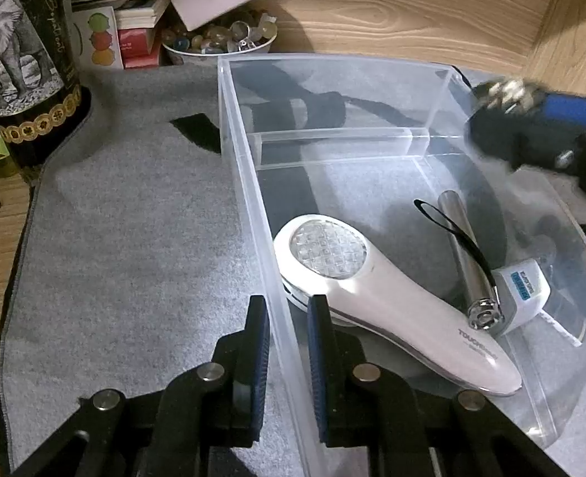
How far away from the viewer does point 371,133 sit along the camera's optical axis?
0.785 ft

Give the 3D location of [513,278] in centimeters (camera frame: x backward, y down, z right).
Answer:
(-15.1, 2.2, 11.5)

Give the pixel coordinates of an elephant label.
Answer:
(11, 27)

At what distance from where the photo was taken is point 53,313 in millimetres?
154

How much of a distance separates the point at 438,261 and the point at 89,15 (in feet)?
0.993

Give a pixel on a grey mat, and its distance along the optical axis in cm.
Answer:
[134,222], 19.3 cm

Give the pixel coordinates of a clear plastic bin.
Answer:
(243, 194)

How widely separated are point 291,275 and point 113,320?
0.321ft

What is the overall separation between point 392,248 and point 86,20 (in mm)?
275

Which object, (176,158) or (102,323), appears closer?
(102,323)

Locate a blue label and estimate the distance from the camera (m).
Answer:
[523, 294], 0.146 m

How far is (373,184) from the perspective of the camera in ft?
0.759

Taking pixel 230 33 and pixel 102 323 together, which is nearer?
pixel 102 323

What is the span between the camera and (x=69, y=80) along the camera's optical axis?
171 millimetres

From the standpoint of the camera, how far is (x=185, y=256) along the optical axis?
185mm

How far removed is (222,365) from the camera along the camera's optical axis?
0.081 metres

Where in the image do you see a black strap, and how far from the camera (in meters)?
(465, 245), 0.171 meters

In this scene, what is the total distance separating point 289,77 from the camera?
0.186 m

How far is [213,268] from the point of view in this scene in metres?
0.183

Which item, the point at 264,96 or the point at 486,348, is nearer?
the point at 486,348

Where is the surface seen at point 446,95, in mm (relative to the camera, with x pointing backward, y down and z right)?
(-213, -101, 111)

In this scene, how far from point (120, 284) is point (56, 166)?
9.6 cm
